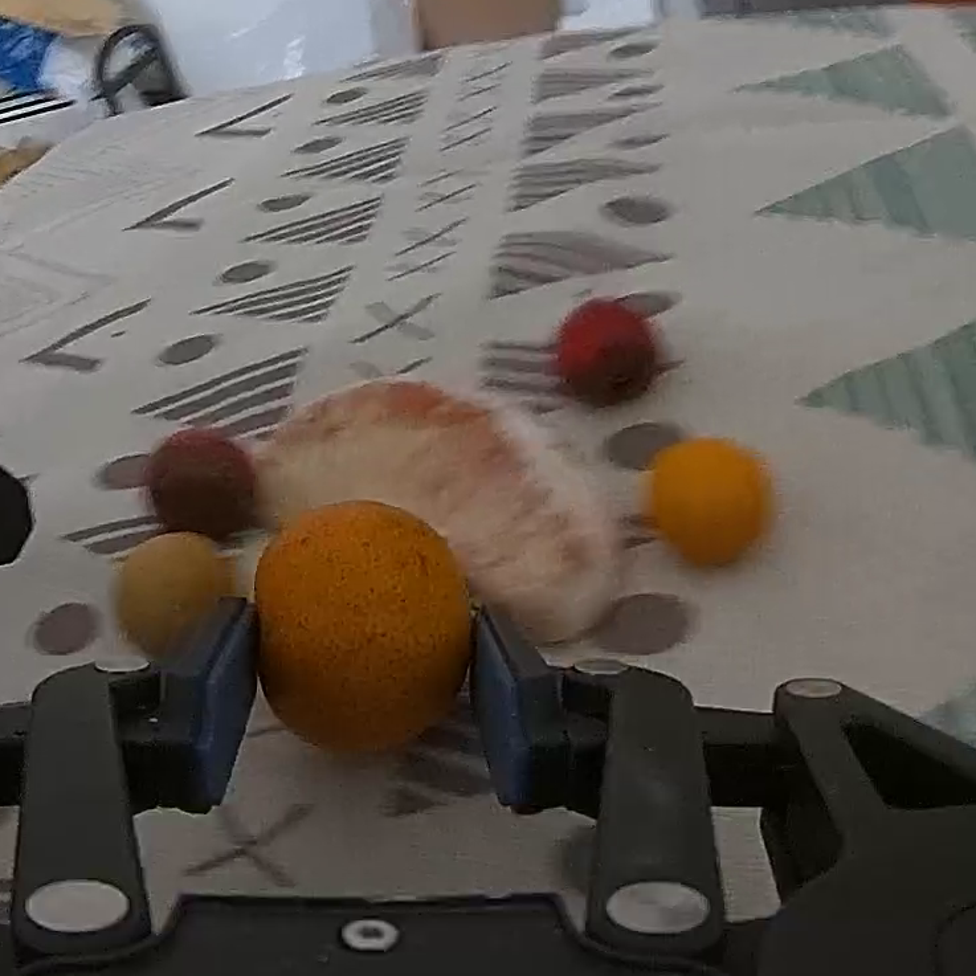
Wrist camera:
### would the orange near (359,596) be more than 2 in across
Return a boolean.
false

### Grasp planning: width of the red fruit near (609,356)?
0.9 in

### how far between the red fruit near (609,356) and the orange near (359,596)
4.1 in

